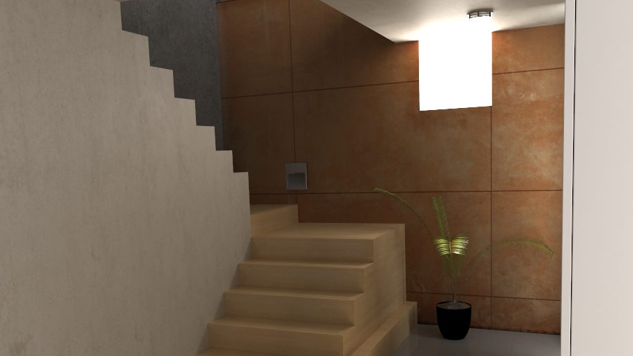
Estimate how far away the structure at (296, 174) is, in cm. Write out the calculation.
Edge pixels: (296, 163), (296, 190)
True size ≈ 26.7 cm
Apparent size = 190 - 163 = 27 px
Focal length ≈ 620 px
Depth = focal length · true size / apparent size = 620 · 26.7 / 27 = 613.1 cm
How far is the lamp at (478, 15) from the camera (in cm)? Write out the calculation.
Edge pixels: (467, 15), (493, 14)
True size ≈ 18.3 cm
Apparent size = √((493 - 467)² + (15 - 14)²) = 26 px
Depth = focal length · true size / apparent size = 620 · 18.3 / 26 = 436.4 cm
